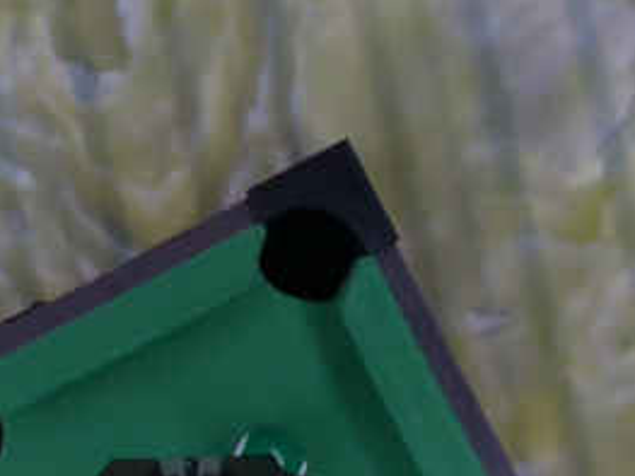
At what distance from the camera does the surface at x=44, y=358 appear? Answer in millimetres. about 374 millimetres
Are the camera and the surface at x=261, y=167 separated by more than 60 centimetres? no
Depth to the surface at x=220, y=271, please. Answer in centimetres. about 37.4 centimetres
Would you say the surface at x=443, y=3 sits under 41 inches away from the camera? yes
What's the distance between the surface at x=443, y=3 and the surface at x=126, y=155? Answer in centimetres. about 14.2 centimetres
